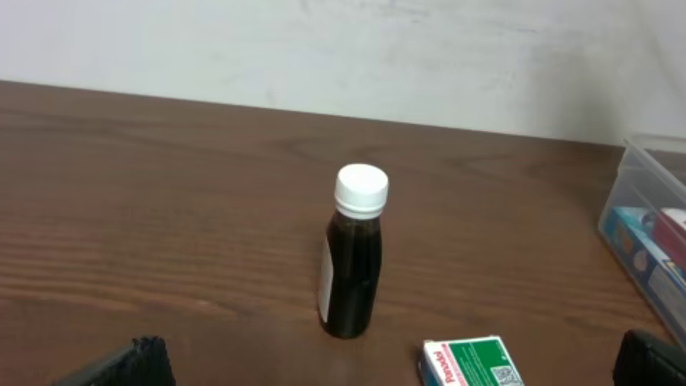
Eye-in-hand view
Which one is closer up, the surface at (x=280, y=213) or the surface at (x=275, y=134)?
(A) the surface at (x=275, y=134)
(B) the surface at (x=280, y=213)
B
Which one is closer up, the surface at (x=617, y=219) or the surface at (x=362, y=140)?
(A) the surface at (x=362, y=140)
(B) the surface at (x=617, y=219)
B
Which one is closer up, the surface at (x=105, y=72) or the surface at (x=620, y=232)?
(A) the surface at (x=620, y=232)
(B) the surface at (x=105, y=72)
A
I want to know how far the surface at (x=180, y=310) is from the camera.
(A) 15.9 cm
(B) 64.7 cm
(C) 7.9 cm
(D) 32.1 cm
D
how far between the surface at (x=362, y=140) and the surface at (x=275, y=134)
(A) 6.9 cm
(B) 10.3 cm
B
